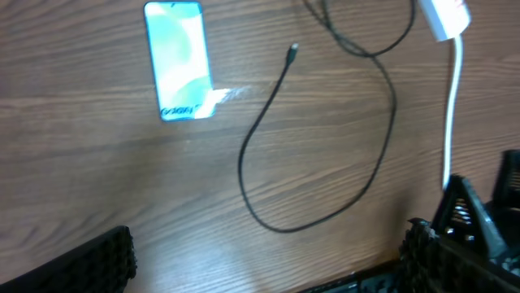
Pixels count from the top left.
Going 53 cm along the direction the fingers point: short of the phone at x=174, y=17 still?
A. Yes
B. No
B.

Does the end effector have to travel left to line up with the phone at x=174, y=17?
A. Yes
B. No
A.

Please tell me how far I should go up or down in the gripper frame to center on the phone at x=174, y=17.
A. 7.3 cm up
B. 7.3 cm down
A.

